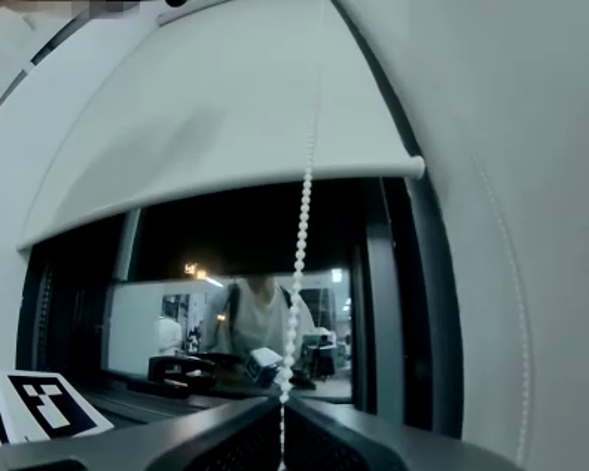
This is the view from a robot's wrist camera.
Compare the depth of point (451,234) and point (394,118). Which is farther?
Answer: point (394,118)
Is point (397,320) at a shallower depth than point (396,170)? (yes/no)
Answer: yes
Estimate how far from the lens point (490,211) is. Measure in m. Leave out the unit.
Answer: 0.152
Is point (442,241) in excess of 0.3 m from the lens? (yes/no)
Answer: no
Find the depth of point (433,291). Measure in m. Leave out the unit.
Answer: 0.198
